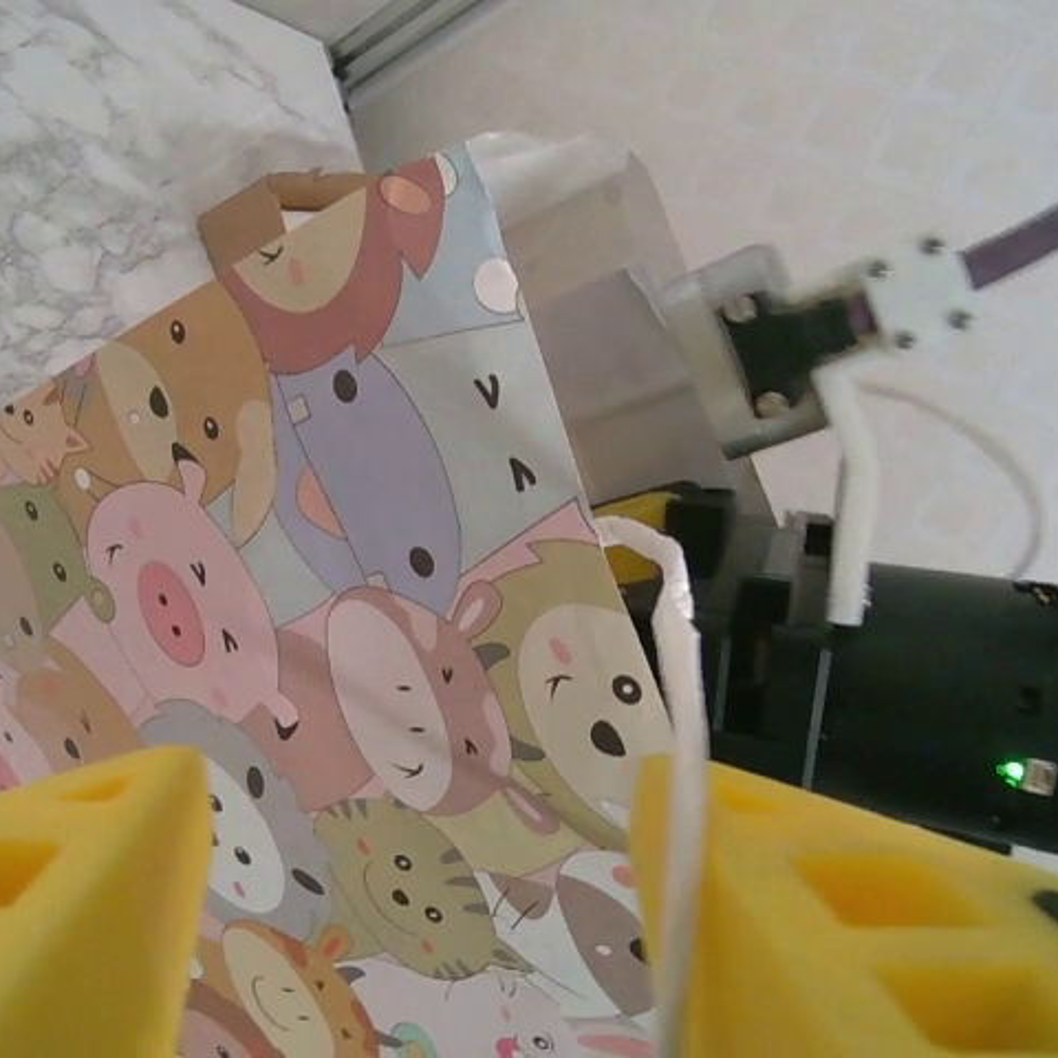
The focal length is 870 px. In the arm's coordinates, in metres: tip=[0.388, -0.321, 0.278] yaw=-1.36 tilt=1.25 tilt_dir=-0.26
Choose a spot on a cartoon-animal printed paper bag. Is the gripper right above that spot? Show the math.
Cartoon-animal printed paper bag: at (278, 534)
Spot straight below the gripper: left of the image
Error right in the image ≈ 0.038 m
Error up in the image ≈ 0.070 m
Image right, in the arm's axes = (cos(yaw), sin(yaw)) = (cos(-1.36), sin(-1.36)) = (0.209, -0.978)
Image up, in the arm's axes = (-sin(yaw), cos(yaw)) = (0.978, 0.209)
Move = error right × image right + error up × image up = 0.038 × (0.209, -0.978) + 0.070 × (0.978, 0.209) = (0.076, -0.023) m
Target = tip + move = (0.388, -0.321) + (0.076, -0.023) = (0.464, -0.344) m
Length of the move = √(0.076² + (-0.023)²) = 0.079 m
Lined up (within 0.02 m)? 0.079 ≥ 0.02, so no
